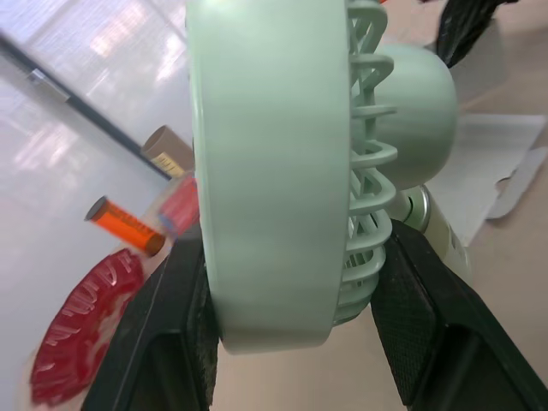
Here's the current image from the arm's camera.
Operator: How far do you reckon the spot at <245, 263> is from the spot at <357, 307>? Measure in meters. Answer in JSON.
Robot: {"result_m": 0.030}
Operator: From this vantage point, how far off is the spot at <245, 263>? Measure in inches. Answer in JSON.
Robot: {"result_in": 2.4}
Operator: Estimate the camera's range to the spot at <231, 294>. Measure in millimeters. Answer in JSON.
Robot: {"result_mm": 64}
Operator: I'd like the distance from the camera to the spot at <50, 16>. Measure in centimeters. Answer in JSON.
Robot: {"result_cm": 77.8}
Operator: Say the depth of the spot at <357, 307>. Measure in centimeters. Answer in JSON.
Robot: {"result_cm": 7.5}
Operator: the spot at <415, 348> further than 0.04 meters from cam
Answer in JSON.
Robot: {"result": true}
